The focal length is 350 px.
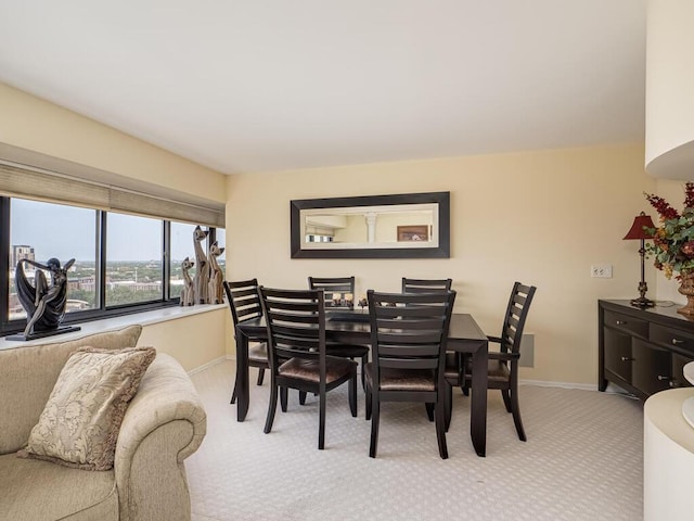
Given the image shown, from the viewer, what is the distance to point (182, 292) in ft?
13.4

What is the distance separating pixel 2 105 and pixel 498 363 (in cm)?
365

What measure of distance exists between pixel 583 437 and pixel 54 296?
385 cm

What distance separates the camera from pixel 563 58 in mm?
1837

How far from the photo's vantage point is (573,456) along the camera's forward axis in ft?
7.05

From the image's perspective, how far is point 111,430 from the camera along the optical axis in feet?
4.39

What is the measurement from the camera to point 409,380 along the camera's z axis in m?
2.21

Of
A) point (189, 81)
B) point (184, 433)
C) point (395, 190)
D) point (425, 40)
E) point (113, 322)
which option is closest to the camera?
point (184, 433)

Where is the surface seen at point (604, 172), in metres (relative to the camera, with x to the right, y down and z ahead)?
(2.42, -0.83, 3.26)

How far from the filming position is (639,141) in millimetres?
3164

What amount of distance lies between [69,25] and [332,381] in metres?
2.34

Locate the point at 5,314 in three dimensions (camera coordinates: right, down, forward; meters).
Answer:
(-2.52, 0.40, 2.56)

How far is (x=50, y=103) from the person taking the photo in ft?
7.70

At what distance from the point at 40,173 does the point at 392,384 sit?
9.82ft

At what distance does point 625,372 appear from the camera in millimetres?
2836

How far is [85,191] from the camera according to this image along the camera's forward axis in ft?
9.62

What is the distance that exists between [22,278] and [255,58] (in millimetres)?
2219

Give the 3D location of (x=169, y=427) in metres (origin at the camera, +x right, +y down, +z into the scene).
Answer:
(-0.66, 0.62, 1.30)

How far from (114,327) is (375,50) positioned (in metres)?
2.80

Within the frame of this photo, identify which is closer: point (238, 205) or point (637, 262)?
point (637, 262)

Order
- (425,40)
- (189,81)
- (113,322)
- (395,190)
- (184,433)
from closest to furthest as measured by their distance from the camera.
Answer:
(184,433), (425,40), (189,81), (113,322), (395,190)

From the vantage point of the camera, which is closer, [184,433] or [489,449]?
[184,433]

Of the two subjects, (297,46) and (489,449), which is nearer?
(297,46)
